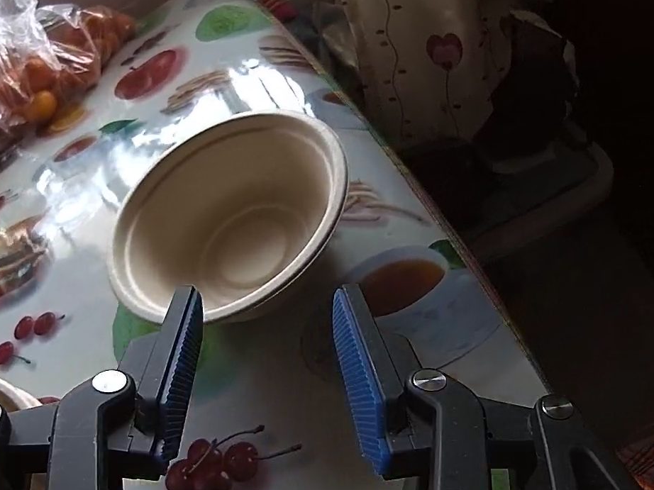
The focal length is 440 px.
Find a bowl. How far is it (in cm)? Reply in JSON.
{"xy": [235, 213], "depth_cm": 26.1}
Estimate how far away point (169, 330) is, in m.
0.097
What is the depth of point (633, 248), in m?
0.621
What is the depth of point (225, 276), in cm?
23.8
